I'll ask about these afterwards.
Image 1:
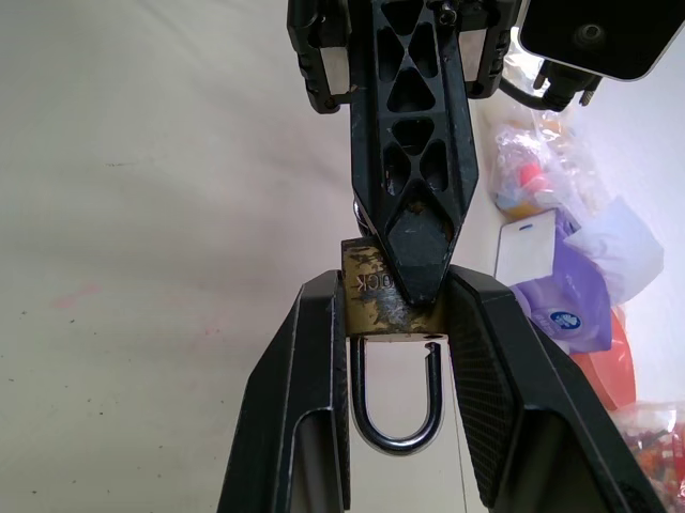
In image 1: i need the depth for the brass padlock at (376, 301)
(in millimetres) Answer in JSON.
{"answer_mm": 92}
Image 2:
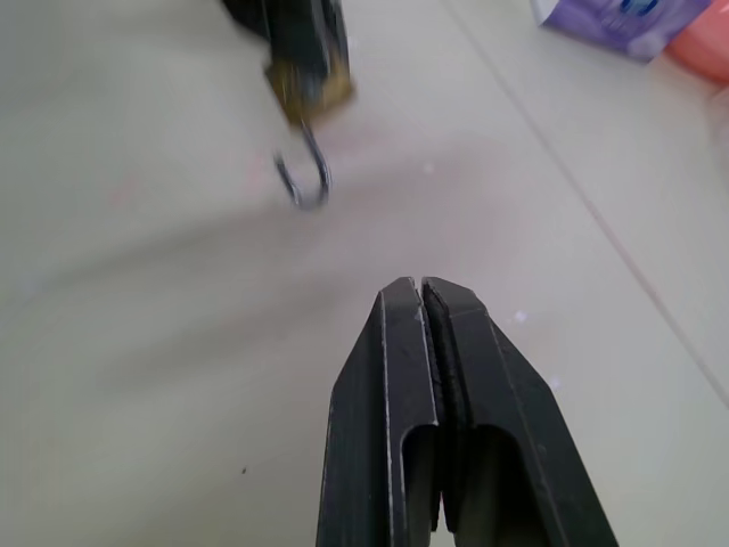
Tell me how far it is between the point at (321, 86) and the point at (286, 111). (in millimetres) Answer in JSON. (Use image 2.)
{"answer_mm": 14}
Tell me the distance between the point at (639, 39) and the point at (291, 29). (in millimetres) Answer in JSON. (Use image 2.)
{"answer_mm": 347}
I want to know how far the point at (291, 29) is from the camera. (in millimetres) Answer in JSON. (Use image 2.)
{"answer_mm": 137}
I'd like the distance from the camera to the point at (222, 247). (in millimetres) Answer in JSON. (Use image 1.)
{"answer_mm": 215}
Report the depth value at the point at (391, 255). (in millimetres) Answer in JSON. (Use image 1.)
{"answer_mm": 93}
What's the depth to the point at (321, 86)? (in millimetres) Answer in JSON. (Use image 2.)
{"answer_mm": 149}
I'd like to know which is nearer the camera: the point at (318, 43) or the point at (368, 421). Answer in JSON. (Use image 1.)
{"answer": "point at (368, 421)"}
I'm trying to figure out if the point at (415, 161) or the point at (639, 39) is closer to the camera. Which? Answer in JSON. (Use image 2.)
{"answer": "point at (415, 161)"}
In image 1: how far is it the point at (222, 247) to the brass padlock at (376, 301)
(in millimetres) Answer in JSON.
{"answer_mm": 141}
